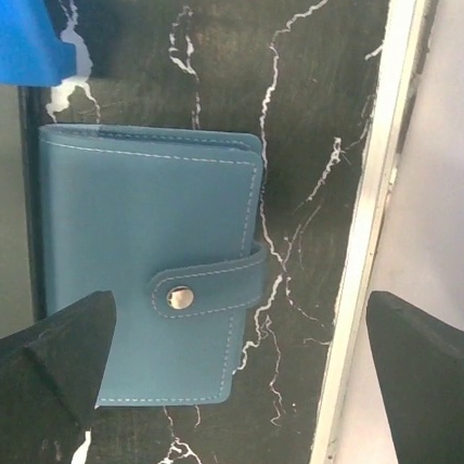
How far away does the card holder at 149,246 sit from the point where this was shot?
6.4 inches

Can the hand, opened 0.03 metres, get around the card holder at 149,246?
Nope

